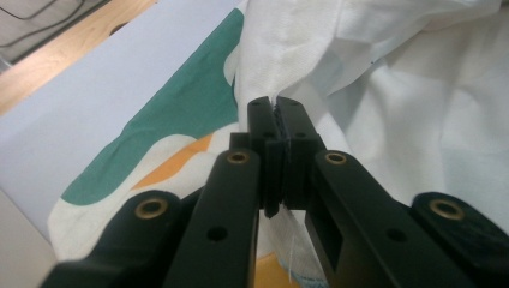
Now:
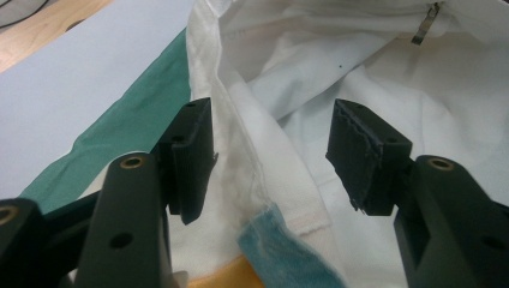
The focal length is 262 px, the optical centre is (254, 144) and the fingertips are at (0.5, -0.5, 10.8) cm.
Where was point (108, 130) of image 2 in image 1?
[152, 115]
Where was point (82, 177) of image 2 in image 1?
[131, 157]
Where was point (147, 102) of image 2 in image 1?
[185, 90]
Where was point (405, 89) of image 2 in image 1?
[425, 81]
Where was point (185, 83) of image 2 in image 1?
[220, 72]
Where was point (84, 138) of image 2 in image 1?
[132, 123]
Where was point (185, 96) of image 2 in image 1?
[220, 84]
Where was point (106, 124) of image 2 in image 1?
[150, 109]
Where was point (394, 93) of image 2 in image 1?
[414, 85]
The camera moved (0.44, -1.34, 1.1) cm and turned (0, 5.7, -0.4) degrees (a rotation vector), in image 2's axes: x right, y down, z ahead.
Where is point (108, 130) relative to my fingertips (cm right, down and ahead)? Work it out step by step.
Same point in image 1: (152, 115)
Lens distortion: small
Without the rotation = (152, 115) rotated by (0, -5.7, 0.4) degrees = (121, 113)
Disparity in y = 113 - 130 = -17 px
Pixels from centre = 113 - 144 = -31 px
Depth = (focal length · move down - pixels from centre · move ahead) / disparity = (262 · (-1.34) - (-31) · 1.1) / (-17) = (-351.08 - (-34.1)) / (-17) = -316.98 / (-17) = 18.6 cm
Right of the camera = (x - centre x) · depth / focal length = (108 - 254) · 18.6 / 262 = -10.4 cm
Down from the camera = (y - centre y) · depth / focal length = (130 - 144) · 18.6 / 262 = -1.0 cm
From the fingertips = (right, down, depth) - fingertips = (-10.4, -1.0, 18.6) - (0.5, -0.5, 10.8) = (-10.9, -0.5, 7.8) cm
If I closed now, would that point be between the fingertips? no
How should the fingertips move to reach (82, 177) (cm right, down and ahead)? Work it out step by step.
Same point in image 1: (131, 157)
Lens distortion: small
Without the rotation = (131, 157) rotated by (0, -5.7, 0.4) degrees = (97, 157)
Disparity in y = 157 - 177 = -20 px
Pixels from centre = 157 - 144 = 13 px
Depth = (focal length · move down - pixels from centre · move ahead) / disparity = (262 · (-1.34) - 13 · 1.1) / (-20) = (-351.08 - 14.3) / (-20) = -365.38 / (-20) = 18.3 cm
Right of the camera ≈ -12.2 cm
Down from the camera ≈ 2.3 cm
From the fingertips = (right, down, depth) - fingertips = (-12.2, 2.3, 18.3) - (0.5, -0.5, 10.8) = (-12.7, 2.8, 7.5) cm
If I closed now, would that point be between the fingertips? no
